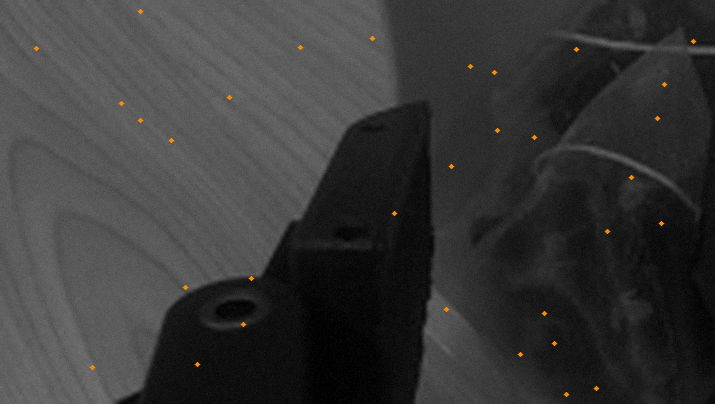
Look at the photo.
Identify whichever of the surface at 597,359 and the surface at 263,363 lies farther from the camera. It would be the surface at 597,359.
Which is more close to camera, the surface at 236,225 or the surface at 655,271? Should be the surface at 655,271.
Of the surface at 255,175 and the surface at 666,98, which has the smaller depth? That's the surface at 666,98.
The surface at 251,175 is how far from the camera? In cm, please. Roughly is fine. I'd estimate 21 centimeters.
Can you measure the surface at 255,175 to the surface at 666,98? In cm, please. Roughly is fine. It's about 12 centimeters.
